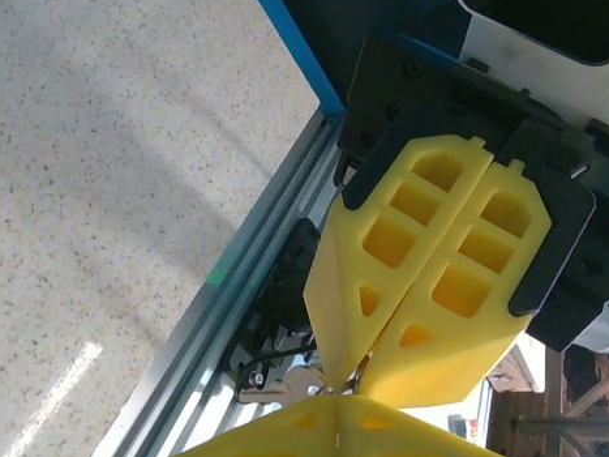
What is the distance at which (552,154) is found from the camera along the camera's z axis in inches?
5.05

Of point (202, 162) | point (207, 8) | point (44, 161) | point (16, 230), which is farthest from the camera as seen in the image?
point (207, 8)

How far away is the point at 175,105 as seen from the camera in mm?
463

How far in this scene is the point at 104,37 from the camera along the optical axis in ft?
1.371

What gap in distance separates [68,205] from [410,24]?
44.0 cm

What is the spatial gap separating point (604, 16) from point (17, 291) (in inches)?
13.60

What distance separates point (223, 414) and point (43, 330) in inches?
6.87

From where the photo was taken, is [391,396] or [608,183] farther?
[608,183]

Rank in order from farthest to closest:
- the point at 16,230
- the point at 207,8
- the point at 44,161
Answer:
the point at 207,8
the point at 44,161
the point at 16,230

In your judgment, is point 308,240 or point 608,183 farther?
point 308,240

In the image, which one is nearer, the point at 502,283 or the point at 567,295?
the point at 502,283

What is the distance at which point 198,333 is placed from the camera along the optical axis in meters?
0.442

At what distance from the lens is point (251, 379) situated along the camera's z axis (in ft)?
1.505

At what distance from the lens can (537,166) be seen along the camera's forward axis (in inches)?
4.98

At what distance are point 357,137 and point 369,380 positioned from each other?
92 millimetres

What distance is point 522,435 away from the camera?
3.167 m

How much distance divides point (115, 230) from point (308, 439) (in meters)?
0.354

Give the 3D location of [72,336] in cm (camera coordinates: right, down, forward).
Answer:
(-15.8, 7.4, 35.3)

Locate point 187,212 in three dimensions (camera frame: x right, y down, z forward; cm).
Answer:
(-10.2, -1.4, 45.2)

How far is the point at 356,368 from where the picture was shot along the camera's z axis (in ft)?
0.333

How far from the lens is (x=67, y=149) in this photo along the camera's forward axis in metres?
0.376

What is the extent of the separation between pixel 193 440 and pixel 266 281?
0.530ft

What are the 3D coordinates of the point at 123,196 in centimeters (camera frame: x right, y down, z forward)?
(-14.1, -2.5, 40.5)
